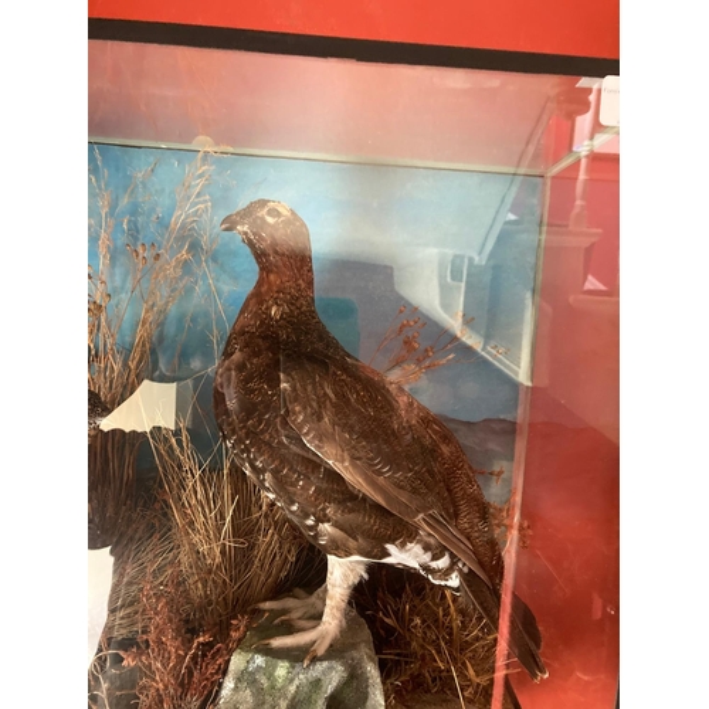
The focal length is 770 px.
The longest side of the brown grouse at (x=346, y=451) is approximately 13.8 inches.
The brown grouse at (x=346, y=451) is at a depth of 19.0 inches.
